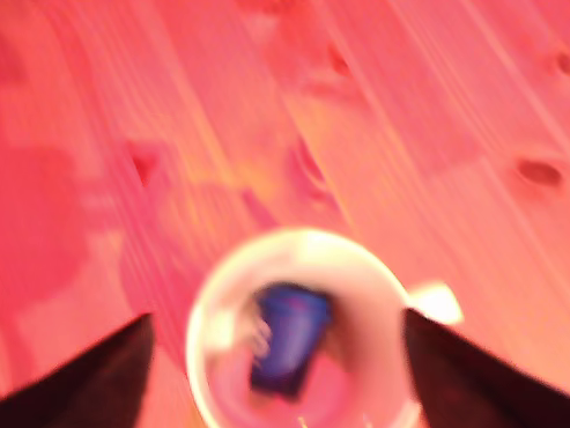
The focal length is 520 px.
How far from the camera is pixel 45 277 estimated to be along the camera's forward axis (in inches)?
9.84

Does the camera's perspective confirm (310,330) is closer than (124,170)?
Yes

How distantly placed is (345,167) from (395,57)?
0.085 m

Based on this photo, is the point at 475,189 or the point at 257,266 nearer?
the point at 257,266

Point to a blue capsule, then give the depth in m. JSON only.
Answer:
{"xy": [287, 338], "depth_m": 0.217}

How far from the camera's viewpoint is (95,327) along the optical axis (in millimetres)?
245

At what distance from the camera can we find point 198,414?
0.239 metres

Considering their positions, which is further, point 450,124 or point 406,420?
point 450,124

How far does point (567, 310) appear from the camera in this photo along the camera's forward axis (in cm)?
28.3

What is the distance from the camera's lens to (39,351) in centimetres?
23.8

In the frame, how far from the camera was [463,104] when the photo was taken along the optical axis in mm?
320

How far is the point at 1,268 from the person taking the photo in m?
0.248

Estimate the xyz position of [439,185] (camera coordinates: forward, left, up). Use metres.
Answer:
(0.299, -0.087, 0.016)

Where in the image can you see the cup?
[219,392]

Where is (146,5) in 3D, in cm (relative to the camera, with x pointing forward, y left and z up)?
(31.5, 8.5, 12.8)

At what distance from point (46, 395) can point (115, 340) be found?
0.024 meters

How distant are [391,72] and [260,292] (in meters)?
0.171

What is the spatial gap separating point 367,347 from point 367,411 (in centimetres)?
2.5

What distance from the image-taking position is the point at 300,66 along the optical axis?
314 millimetres
